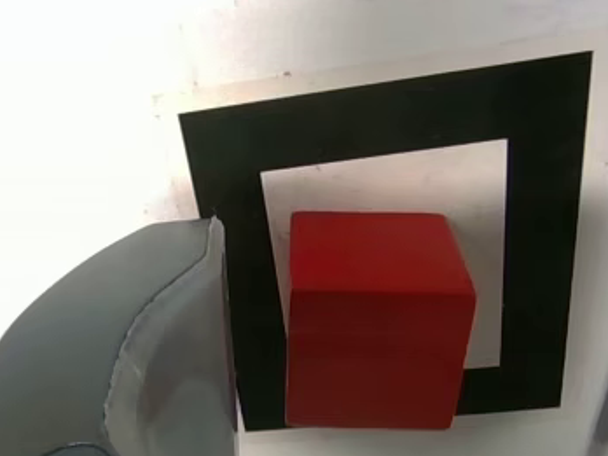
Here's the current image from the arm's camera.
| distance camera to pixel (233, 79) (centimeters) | 17 |
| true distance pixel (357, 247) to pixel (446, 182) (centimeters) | 3 |
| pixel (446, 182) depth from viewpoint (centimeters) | 18 |
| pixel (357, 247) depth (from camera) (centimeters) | 16 |
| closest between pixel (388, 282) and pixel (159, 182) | pixel (388, 282) |
